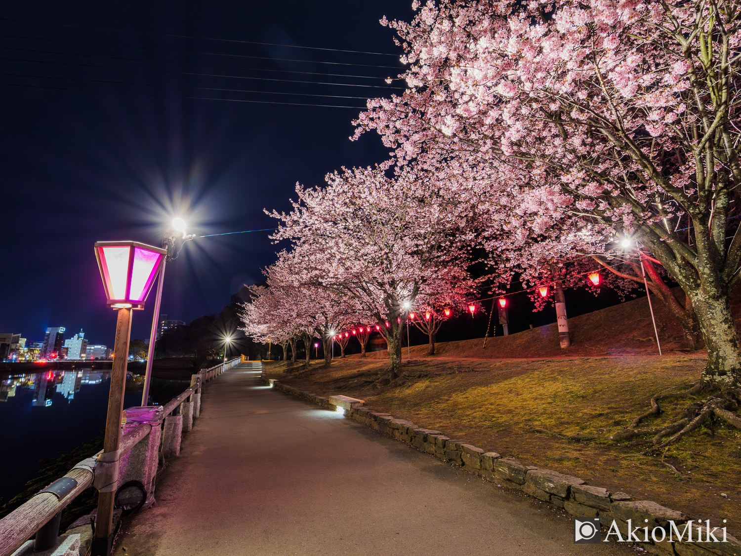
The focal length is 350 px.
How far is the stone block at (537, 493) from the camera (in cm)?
481.6
